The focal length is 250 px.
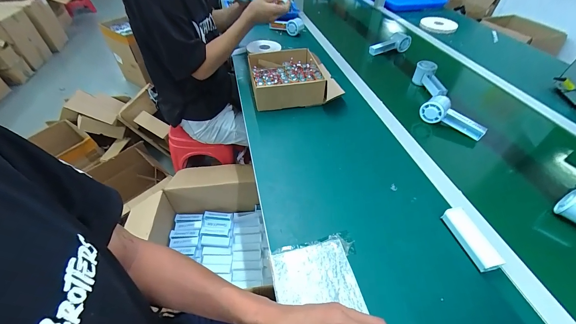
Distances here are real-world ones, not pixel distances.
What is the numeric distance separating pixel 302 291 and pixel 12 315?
298mm

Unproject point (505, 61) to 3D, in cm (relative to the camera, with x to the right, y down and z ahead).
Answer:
(91.9, -42.6, 105.6)

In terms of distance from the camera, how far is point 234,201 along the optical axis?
0.970 m

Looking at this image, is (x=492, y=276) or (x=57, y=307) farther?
(x=492, y=276)

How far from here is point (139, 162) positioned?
1216 mm

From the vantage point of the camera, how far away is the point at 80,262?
213 mm

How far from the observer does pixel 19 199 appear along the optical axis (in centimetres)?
19.5

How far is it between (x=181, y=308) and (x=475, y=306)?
0.429 meters

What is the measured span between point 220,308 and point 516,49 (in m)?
1.472

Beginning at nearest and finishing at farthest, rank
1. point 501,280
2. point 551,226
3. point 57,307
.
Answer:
1. point 57,307
2. point 501,280
3. point 551,226

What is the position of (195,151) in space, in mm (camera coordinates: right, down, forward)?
(-385, -46, 1045)

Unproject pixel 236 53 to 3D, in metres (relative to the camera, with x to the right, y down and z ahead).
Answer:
(-0.182, -0.382, 0.876)

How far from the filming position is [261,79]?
635mm

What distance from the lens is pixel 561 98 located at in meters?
0.754

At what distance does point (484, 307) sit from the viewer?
0.369 meters

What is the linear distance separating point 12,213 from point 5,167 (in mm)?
40

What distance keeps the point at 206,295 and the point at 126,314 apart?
0.372 feet

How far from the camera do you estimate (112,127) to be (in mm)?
1307

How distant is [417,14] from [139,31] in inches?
53.64

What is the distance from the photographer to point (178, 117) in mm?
918

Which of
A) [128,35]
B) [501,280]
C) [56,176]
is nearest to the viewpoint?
[56,176]

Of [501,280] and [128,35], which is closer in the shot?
[501,280]

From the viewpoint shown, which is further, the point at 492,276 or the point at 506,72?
the point at 506,72
